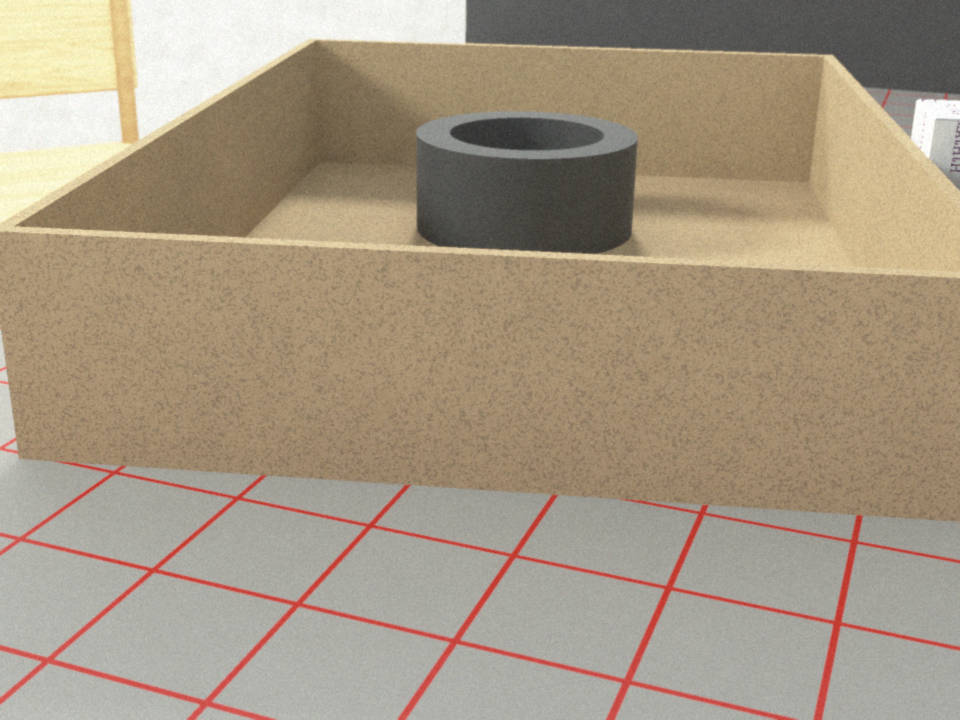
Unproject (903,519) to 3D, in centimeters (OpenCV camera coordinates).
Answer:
(12.5, 4.7, 37.4)

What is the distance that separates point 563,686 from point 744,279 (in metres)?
0.126

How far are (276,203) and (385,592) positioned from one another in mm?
375

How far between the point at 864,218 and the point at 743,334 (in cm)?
23.7

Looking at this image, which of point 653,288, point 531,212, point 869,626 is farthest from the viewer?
point 531,212

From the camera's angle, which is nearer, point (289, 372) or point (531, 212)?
point (289, 372)

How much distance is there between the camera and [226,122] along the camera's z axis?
0.577 metres

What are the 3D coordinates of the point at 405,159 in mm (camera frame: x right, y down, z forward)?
(-44, -120, 756)

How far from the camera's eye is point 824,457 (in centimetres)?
37.0

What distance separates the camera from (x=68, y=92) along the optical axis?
6.544 feet

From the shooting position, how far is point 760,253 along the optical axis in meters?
0.606

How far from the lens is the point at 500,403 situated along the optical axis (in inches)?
14.78

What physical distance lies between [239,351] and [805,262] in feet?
1.029

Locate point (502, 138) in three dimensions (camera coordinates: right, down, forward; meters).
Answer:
(0.012, -0.115, 0.660)

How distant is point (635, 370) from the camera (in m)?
0.367

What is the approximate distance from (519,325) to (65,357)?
0.139 metres

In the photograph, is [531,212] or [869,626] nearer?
[869,626]

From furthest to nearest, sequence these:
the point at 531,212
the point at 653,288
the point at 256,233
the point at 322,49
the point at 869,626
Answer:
the point at 322,49 → the point at 256,233 → the point at 531,212 → the point at 653,288 → the point at 869,626

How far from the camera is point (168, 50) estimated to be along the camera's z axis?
3.350 m

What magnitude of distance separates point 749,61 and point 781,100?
0.029 meters

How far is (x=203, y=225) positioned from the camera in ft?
1.814

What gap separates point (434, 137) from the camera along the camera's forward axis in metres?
0.610
